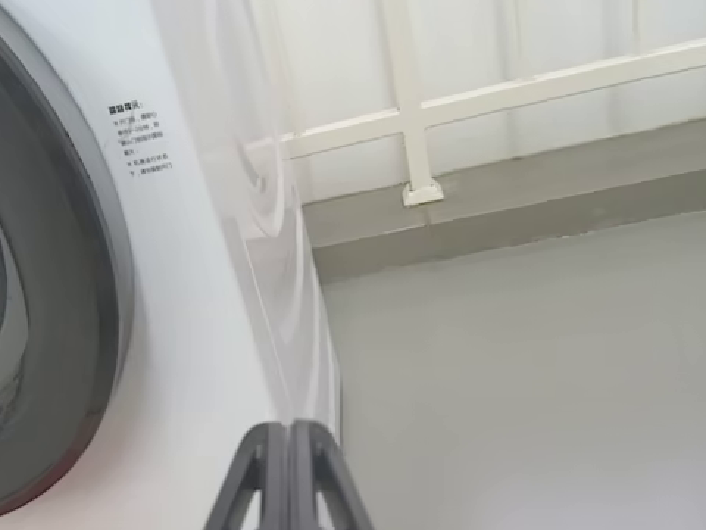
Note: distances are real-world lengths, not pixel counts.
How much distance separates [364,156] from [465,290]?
0.399 m

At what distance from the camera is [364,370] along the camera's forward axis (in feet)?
3.574

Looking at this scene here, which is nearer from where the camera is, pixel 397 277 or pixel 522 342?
pixel 522 342

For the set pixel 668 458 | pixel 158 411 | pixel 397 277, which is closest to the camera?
pixel 158 411

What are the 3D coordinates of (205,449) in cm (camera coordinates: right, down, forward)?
(-12.2, 15.1, 57.3)

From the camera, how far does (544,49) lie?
1.441m

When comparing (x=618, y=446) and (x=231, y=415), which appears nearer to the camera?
(x=231, y=415)

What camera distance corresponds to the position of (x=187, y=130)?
473 mm

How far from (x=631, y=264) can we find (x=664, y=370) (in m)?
0.310

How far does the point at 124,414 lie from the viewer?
557 mm

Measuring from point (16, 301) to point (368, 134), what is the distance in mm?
1022

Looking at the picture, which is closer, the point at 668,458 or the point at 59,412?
the point at 59,412

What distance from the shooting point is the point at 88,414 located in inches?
19.75

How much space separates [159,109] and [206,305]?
0.138 metres

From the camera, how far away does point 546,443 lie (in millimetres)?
861

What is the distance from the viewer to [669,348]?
3.272 feet

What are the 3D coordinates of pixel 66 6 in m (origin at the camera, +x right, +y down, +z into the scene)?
(-0.172, -0.154, 0.443)

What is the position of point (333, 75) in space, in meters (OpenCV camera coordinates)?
(-0.045, -0.352, 1.449)

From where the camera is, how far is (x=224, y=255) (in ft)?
1.661

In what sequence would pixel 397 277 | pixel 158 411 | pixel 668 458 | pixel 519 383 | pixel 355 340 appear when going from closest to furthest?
1. pixel 158 411
2. pixel 668 458
3. pixel 519 383
4. pixel 355 340
5. pixel 397 277

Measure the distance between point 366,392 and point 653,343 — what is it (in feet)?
1.265

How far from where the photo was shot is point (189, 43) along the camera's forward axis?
1.649 ft

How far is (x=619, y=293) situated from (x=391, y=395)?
391 mm
